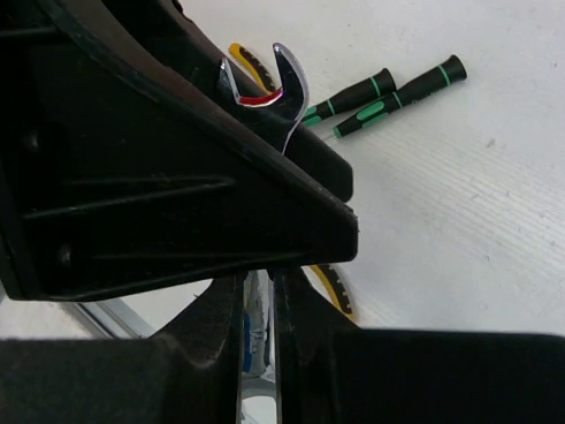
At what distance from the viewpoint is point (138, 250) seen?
116mm

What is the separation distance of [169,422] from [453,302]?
0.304 meters

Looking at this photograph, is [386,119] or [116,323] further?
[116,323]

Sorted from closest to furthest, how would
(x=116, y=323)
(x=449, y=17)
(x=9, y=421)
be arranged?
1. (x=9, y=421)
2. (x=449, y=17)
3. (x=116, y=323)

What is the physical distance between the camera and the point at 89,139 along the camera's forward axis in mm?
103

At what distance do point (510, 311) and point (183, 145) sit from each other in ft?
0.896

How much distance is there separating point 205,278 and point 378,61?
0.271m

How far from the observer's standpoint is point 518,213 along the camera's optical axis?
0.303 metres

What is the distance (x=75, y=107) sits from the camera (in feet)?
0.325

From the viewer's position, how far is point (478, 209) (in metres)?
0.311

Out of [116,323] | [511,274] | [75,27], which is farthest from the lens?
[116,323]

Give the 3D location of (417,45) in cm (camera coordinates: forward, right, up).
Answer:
(32.9, 9.9, 12.2)

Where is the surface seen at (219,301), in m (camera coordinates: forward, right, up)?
(0.099, -0.014, -0.019)

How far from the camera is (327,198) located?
4.40 inches

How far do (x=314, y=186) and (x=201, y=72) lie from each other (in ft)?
0.176

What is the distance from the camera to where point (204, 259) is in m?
0.116

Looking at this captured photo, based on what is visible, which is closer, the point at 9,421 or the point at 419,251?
the point at 9,421

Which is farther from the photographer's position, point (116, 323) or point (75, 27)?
point (116, 323)

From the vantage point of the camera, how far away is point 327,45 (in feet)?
1.150

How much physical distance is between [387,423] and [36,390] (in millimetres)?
24

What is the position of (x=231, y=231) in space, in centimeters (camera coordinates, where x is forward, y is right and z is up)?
(11.3, -1.3, -0.5)

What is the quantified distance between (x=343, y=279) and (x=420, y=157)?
104 mm

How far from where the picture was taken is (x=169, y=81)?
0.331 feet
